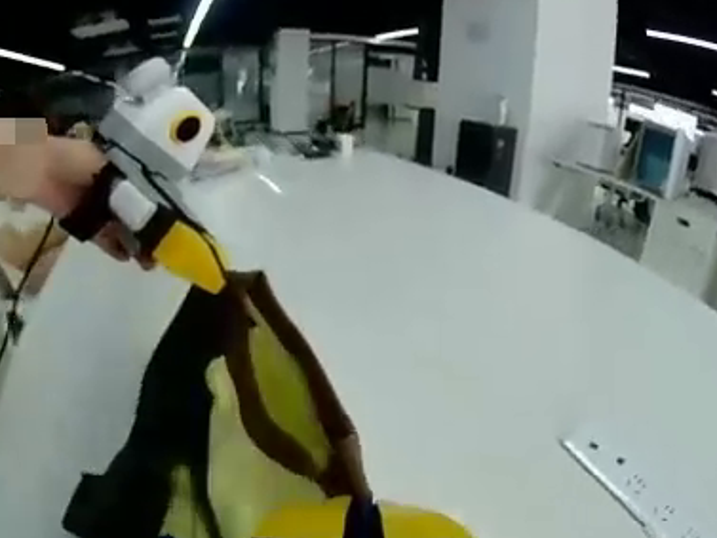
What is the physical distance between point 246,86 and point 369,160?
198.31 inches

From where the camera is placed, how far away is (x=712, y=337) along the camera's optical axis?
50.3 cm

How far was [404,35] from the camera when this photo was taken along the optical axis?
5.304m

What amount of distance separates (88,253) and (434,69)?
3.243 m

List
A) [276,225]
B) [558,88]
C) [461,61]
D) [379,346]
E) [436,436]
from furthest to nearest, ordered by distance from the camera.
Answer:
[461,61], [558,88], [276,225], [379,346], [436,436]

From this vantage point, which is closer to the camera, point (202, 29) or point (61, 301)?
point (61, 301)

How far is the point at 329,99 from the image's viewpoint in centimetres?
579.9

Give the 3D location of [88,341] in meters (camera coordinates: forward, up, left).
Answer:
(0.450, -0.084, 0.366)

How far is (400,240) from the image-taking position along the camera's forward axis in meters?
0.771

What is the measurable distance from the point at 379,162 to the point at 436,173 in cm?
24.7

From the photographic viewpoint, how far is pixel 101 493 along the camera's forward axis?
0.234m

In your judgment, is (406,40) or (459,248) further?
(406,40)

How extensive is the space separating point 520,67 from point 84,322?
9.252 feet

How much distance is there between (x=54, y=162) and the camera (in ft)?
0.769

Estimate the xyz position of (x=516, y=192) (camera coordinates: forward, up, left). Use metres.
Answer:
(2.637, 0.556, -1.089)

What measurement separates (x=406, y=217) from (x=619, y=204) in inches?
155.32

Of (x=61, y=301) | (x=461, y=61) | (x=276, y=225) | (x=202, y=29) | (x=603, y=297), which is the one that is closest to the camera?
(x=61, y=301)

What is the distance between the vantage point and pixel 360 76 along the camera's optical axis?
573.4 centimetres

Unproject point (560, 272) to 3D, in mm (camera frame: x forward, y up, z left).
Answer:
(686, 2, -374)

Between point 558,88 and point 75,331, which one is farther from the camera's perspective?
point 558,88

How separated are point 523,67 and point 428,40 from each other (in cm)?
117.6

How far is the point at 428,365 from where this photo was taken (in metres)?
0.437

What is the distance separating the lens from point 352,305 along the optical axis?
552 millimetres
